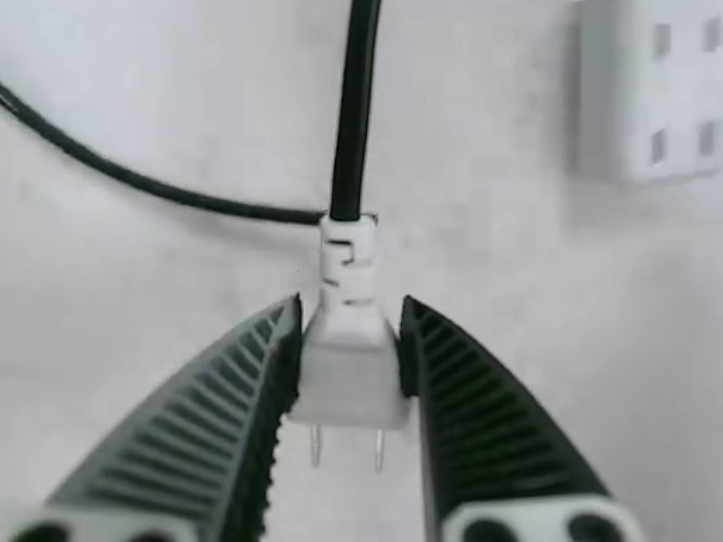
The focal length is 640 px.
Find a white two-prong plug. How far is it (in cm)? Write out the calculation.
Position in the image: (348, 359)
Endpoints: (348, 425), (367, 216)
Size in the image = sqrt((367 - 348)^2 + (425 - 216)^2) = 210 px
Actual size: about 4.0 cm
Depth = focal length * actual size / size in the image = 640 * 4.0 / 210 = 12.2 cm
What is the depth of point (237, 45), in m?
0.168
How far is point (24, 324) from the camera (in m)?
0.194
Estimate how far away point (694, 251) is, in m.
0.173
